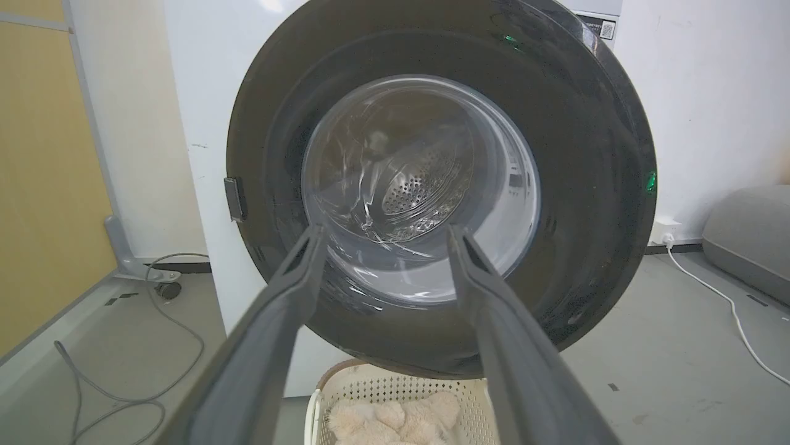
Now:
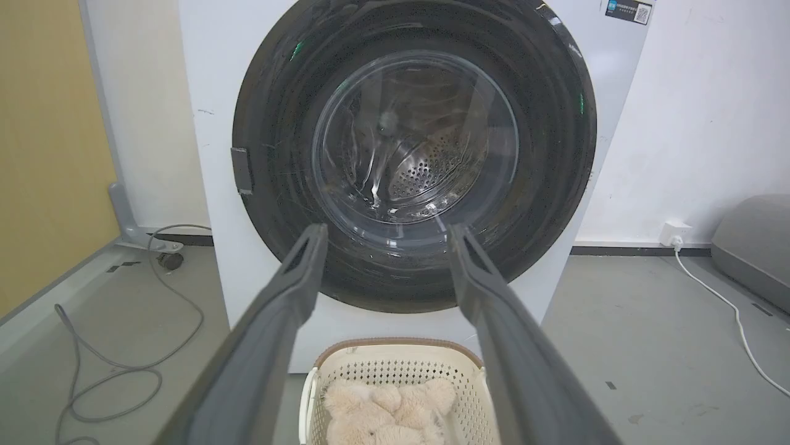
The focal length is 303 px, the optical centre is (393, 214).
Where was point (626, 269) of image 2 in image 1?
hidden
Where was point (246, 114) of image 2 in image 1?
[238, 146]
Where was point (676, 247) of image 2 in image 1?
[668, 244]
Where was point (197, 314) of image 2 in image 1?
[197, 343]
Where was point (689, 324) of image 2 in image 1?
[687, 320]
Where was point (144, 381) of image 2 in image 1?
[147, 415]
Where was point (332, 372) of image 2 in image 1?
[335, 393]
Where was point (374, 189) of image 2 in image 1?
[366, 207]
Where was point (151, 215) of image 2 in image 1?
[147, 245]
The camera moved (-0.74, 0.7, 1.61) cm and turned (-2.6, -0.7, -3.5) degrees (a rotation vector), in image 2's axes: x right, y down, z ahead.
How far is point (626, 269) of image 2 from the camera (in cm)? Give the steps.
Same point in image 1: hidden, so can't triangulate
Depth by eye ≈ 115.0 cm
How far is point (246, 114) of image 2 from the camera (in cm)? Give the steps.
Same point in image 1: (238, 146)
Lens distortion: small
Without the rotation = (238, 146) rotated by (2.6, 0.7, 3.5) degrees = (246, 123)
Parallax in y = 123 - 114 = 9 px, too small to triangulate
Depth by eye ≈ 37.7 cm
